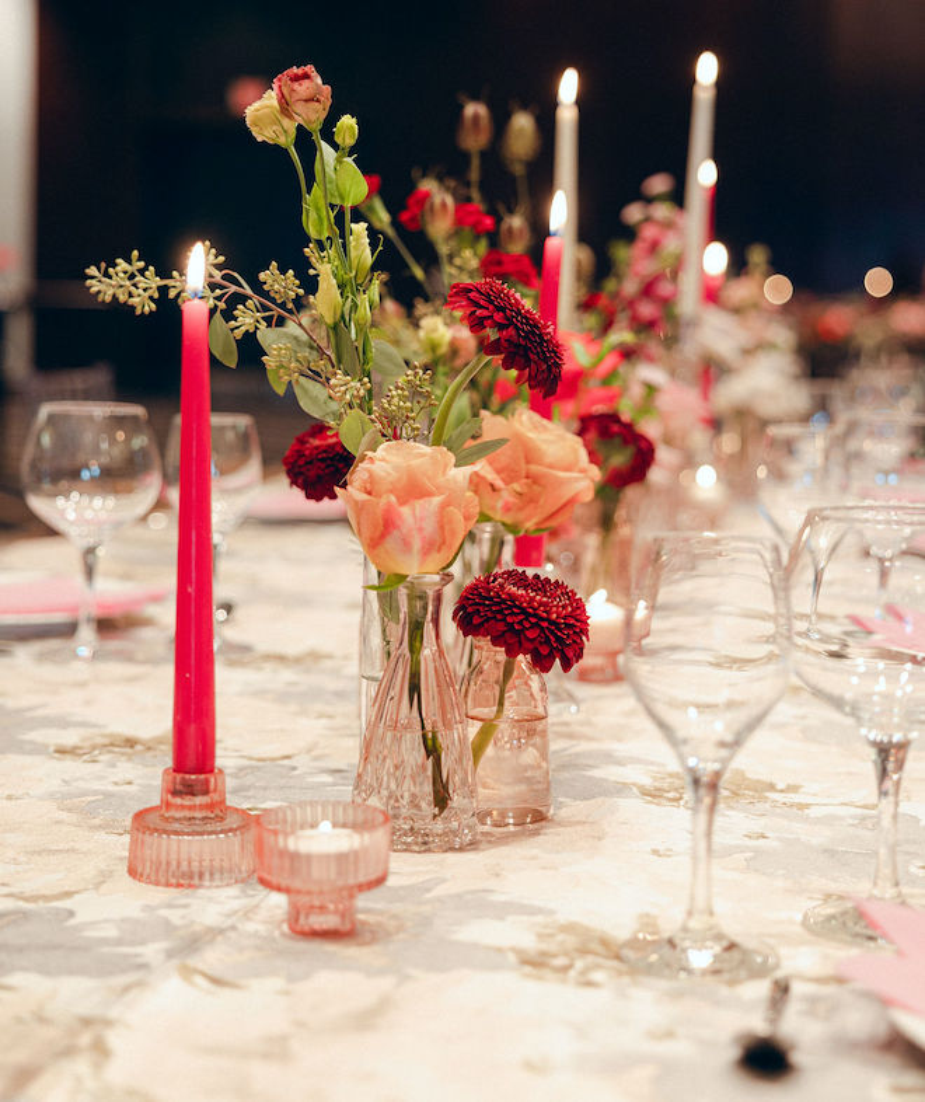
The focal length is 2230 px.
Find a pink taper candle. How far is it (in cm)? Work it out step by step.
Location: (195, 541)
Endpoints: (191, 769), (195, 247)
Apparent size = sqrt((195 - 191)^2 + (769 - 247)^2) = 522 px
Real size: about 25.0 cm
Depth = focal length * real size / apparent size = 2230 * 25.0 / 522 = 106.8 cm
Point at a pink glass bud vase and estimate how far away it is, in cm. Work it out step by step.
Location: (418, 733)
Endpoints: (415, 576), (423, 848)
Apparent size = sqrt((423 - 415)^2 + (848 - 576)^2) = 272 px
Real size: about 14.4 cm
Depth = focal length * real size / apparent size = 2230 * 14.4 / 272 = 118.1 cm
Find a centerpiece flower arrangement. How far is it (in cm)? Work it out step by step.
Location: (367, 424)
Endpoints: (278, 76), (468, 839)
Apparent size = sqrt((468 - 278)^2 + (839 - 76)^2) = 786 px
Real size: about 41.3 cm
Depth = focal length * real size / apparent size = 2230 * 41.3 / 786 = 117.2 cm
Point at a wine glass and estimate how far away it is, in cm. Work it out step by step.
Location: (705, 704)
Endpoints: (697, 973), (709, 536)
Apparent size = sqrt((709 - 697)^2 + (973 - 536)^2) = 437 px
Real size: about 19.8 cm
Depth = focal length * real size / apparent size = 2230 * 19.8 / 437 = 101.0 cm
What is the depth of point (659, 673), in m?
1.004
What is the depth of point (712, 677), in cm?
100.4
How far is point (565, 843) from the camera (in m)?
1.191
